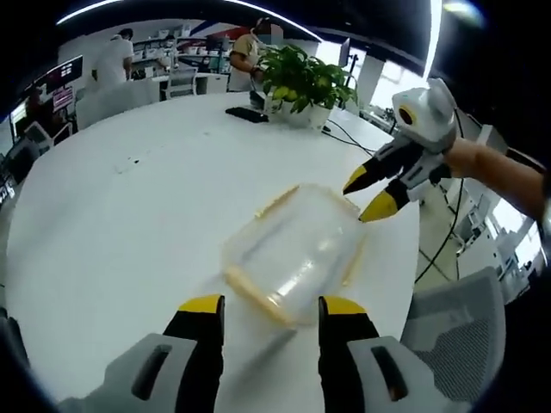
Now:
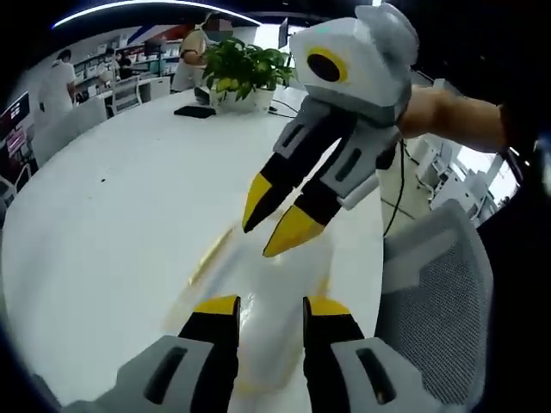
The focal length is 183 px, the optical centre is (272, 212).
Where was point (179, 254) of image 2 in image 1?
[193, 263]
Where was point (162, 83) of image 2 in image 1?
[219, 80]
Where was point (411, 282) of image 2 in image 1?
[428, 347]
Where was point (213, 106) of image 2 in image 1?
[266, 112]
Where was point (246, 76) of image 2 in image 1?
[305, 89]
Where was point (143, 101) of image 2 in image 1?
[198, 93]
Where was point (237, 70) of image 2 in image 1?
[296, 81]
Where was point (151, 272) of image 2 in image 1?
[157, 272]
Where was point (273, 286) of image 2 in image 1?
[286, 325]
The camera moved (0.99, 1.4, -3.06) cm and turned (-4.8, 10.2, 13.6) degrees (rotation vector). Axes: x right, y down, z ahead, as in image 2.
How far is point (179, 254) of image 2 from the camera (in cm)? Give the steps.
Same point in image 1: (193, 263)
Lens distortion: too large to triangulate
Depth ≈ 21.8 cm
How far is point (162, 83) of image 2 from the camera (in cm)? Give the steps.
Same point in image 1: (219, 80)
Lens distortion: too large to triangulate
Depth ≈ 209.1 cm
